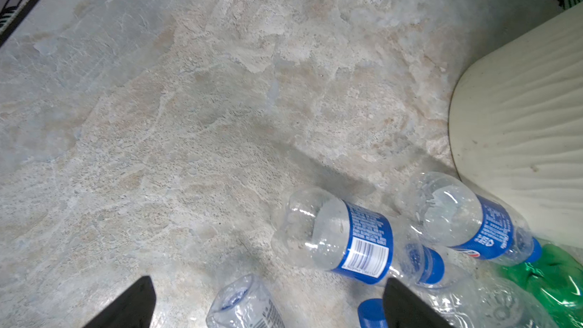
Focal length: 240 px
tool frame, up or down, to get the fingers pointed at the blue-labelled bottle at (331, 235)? Down
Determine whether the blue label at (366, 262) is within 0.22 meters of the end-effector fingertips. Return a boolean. True
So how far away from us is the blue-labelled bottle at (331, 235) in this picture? 0.175 meters
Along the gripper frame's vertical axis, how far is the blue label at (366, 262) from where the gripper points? Down 0.065 meters
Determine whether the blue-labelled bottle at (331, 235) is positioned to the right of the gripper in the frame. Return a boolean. True
